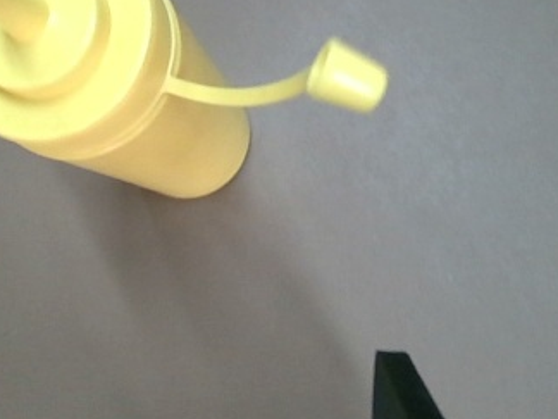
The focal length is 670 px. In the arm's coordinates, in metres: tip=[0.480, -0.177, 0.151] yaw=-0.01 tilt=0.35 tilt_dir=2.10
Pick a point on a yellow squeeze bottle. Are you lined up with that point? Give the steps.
Yellow squeeze bottle: at (69, 52)
Going straight down, the gripper lands at: (263, 308)
Offset right in the image ≈ -0.025 m
Offset up in the image ≈ 0.077 m
Image right, in the arm's axes = (cos(yaw), sin(yaw)) = (cos(-0.01), sin(-0.01)) = (1.000, -0.010)
Image up, in the arm's axes = (-sin(yaw), cos(yaw)) = (0.010, 1.000)
Move = offset right · image right + offset up · image up = -0.025 · (1.000, -0.010) + 0.077 · (0.010, 1.000) = (-0.024, 0.077) m
Goal = tip + move = (0.480, -0.177) + (-0.024, 0.077) = (0.456, -0.100) m
Distance to move = √((-0.024)² + 0.077²) = 0.081 m
Lined up (within 0.02 m)? 0.081 ≥ 0.02, so no
